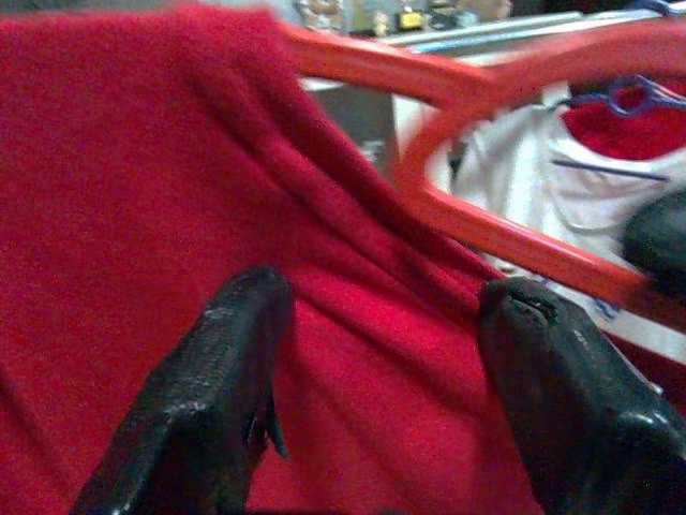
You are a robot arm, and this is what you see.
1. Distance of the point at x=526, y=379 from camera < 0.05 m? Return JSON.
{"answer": false}
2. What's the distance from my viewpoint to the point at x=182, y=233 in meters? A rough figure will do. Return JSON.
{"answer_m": 0.10}
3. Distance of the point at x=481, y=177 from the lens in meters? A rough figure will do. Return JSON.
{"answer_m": 0.58}
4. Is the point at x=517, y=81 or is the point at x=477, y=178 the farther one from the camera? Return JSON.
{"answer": "point at x=477, y=178"}
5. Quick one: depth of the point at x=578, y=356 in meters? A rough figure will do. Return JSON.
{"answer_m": 0.07}
